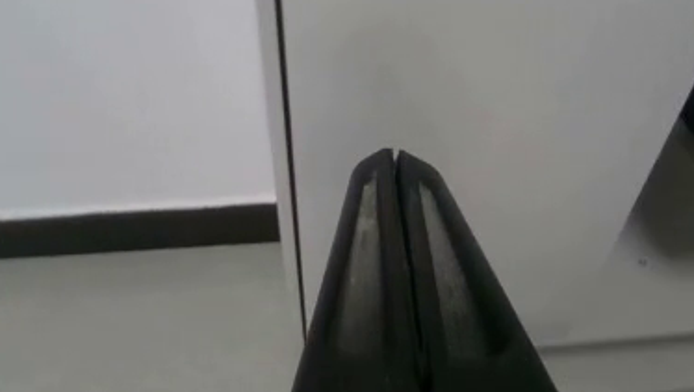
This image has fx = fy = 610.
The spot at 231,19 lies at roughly 461 mm from the camera.
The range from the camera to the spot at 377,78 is 260 mm.
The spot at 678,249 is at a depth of 502 mm.
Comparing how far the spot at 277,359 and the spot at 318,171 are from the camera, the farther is the spot at 277,359.
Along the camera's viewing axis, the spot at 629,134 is 301 mm out.
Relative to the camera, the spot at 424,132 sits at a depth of 284 mm.
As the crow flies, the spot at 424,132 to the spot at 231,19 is 242 mm.
